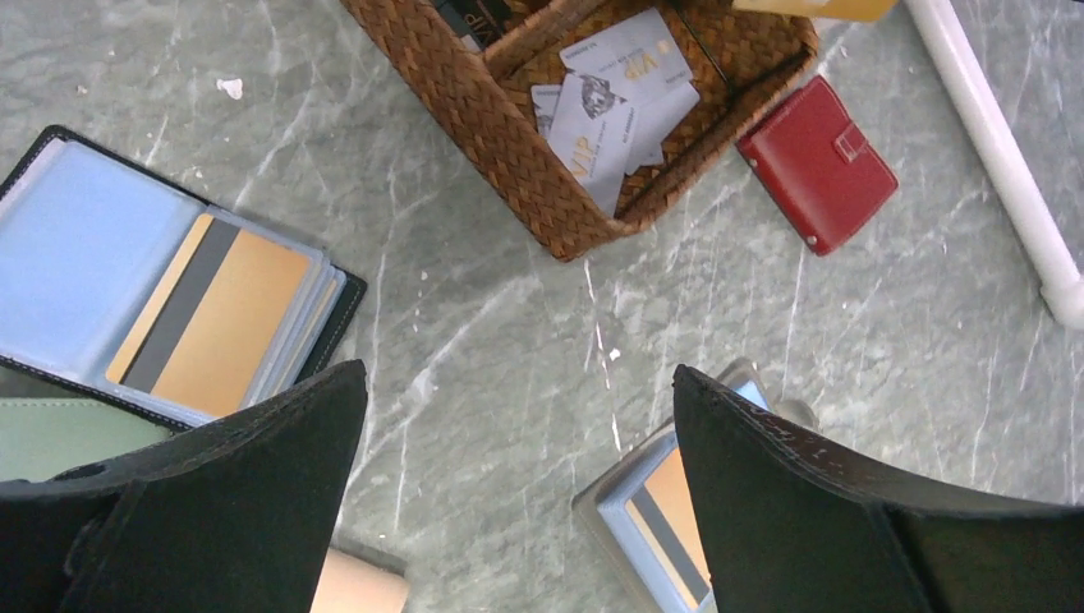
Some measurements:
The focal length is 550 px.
The photo shows the card holder seen at (x=54, y=133), relative to the wicker basket seen at (x=472, y=88), on the left.
For the thin credit card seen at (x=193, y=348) to get to the wicker basket seen at (x=472, y=88), it must be dragged across the image to the right.
The way the card holder seen at (x=54, y=133) must go, vertically in the frame, to land at the thin credit card is down.
